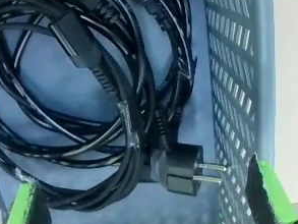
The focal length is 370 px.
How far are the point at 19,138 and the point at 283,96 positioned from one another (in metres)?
0.228

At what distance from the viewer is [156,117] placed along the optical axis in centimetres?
26.7

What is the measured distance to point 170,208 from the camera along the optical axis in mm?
337

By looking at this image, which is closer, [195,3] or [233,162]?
[233,162]

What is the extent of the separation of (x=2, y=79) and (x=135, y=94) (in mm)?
111

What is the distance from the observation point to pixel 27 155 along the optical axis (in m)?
0.296

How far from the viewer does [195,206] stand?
33.7 cm

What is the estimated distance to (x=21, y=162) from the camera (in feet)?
1.043

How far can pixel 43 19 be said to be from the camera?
0.265 meters

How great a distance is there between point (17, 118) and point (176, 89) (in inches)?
5.39

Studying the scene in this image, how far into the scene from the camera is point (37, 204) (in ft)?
0.434

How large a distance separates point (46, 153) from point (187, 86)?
0.126 meters

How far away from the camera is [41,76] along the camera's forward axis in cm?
28.9

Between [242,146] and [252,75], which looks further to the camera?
[242,146]

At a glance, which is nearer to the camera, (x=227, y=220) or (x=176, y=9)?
(x=176, y=9)

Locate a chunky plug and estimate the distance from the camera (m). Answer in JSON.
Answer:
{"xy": [182, 171], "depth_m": 0.243}

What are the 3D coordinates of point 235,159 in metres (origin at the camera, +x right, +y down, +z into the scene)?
(0.057, 0.032, 0.241)

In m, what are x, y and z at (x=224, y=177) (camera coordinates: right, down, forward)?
(0.060, 0.053, 0.290)
